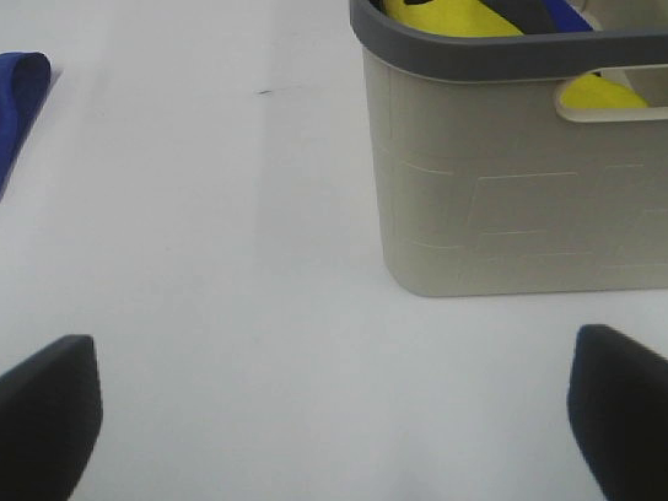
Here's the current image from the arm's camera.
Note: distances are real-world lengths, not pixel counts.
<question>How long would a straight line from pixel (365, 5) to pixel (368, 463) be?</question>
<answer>Approximately 0.248 meters.</answer>
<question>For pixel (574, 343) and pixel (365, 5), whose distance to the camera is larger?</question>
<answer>Pixel (574, 343) sits farther back.</answer>
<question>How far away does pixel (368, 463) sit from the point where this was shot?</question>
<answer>That's 0.360 meters.</answer>
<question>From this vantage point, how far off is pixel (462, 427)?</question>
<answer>Roughly 0.369 meters from the viewpoint.</answer>
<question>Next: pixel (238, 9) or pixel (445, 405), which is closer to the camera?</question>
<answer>The closer one is pixel (445, 405).</answer>
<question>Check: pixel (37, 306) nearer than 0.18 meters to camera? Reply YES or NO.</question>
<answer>NO</answer>
